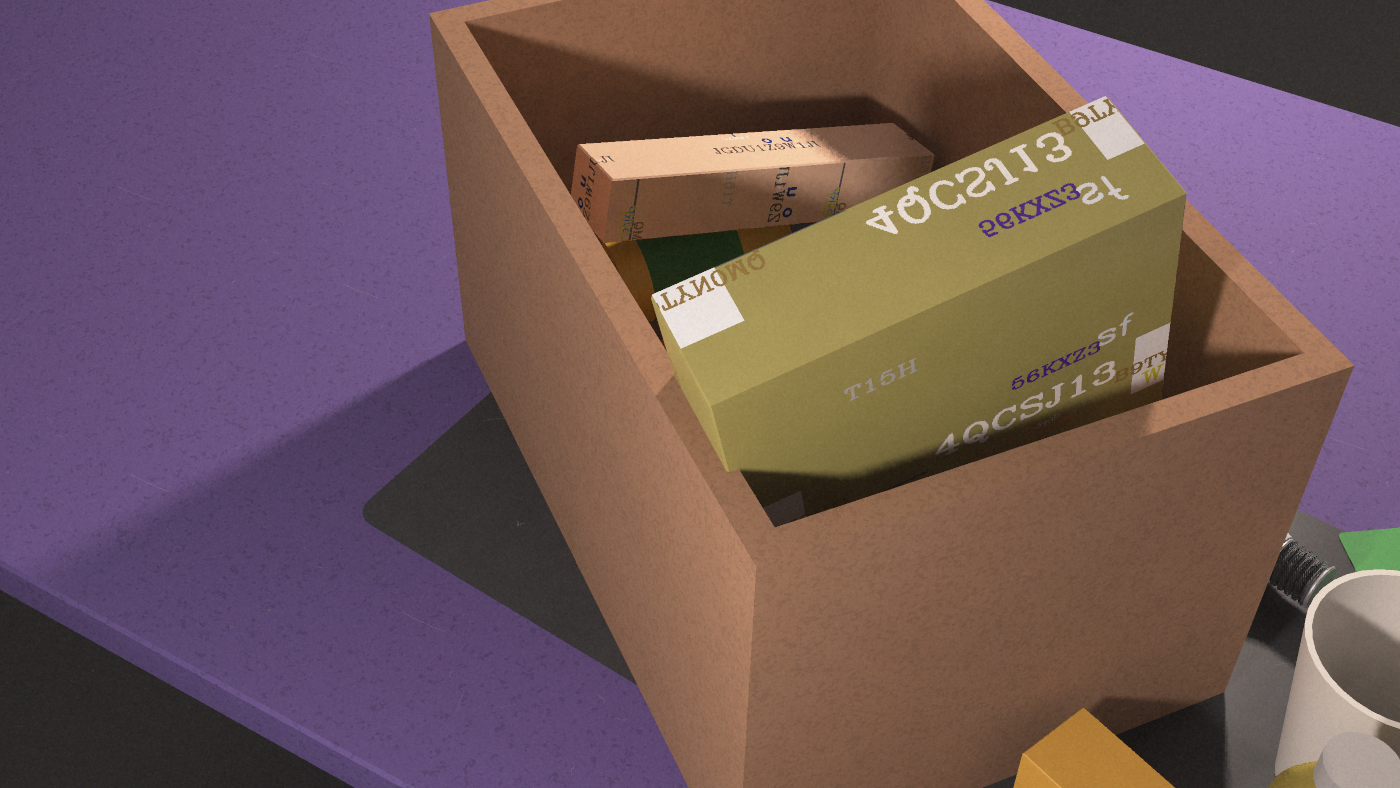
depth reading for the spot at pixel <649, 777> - 78.9cm
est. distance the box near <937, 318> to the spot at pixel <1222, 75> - 68.6cm
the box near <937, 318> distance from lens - 60.5cm
